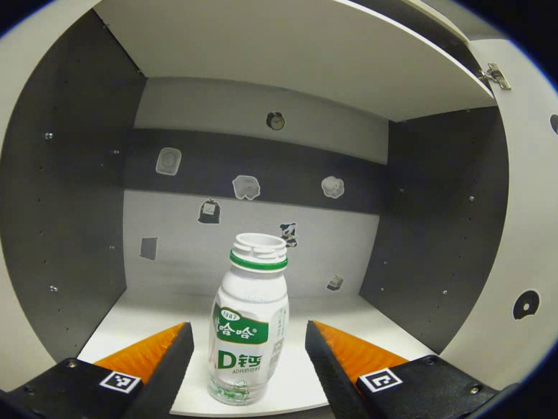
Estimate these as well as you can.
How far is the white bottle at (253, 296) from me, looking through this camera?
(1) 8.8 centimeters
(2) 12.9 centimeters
(2) 12.9 centimeters
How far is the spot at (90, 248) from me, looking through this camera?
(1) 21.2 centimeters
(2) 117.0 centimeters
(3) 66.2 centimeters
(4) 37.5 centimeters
(1) 21.2 centimeters
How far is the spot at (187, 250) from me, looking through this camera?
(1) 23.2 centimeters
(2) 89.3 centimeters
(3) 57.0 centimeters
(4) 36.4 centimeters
(4) 36.4 centimeters
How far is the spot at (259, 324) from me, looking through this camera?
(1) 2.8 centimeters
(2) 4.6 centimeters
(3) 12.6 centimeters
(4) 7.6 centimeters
(3) 12.6 centimeters
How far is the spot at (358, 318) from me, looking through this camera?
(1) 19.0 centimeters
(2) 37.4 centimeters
(2) 37.4 centimeters
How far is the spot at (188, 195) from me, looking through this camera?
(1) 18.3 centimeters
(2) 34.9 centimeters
(2) 34.9 centimeters
